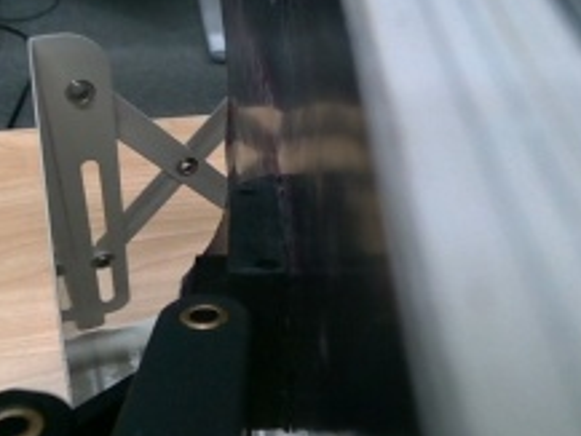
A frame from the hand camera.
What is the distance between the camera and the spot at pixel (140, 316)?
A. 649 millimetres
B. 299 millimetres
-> B
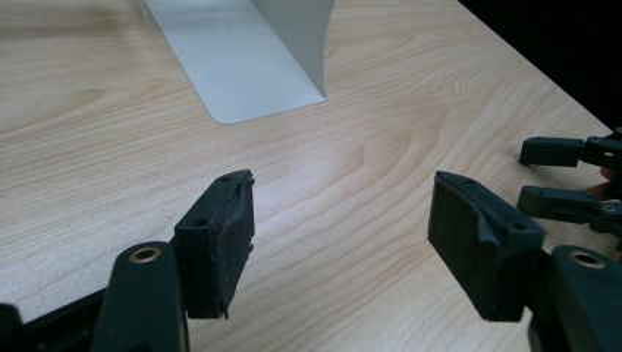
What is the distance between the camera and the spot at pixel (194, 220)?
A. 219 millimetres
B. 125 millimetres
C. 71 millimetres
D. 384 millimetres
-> C
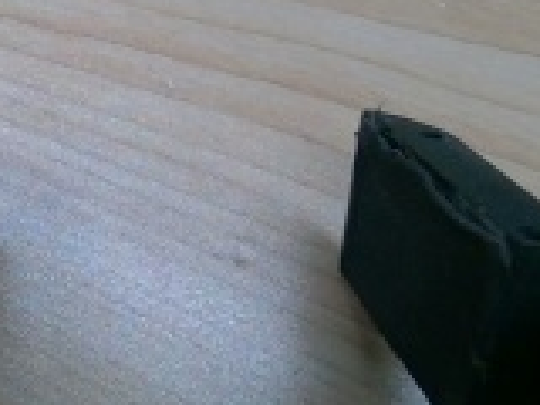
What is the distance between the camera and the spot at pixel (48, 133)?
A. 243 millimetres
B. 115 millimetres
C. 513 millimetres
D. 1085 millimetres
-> B
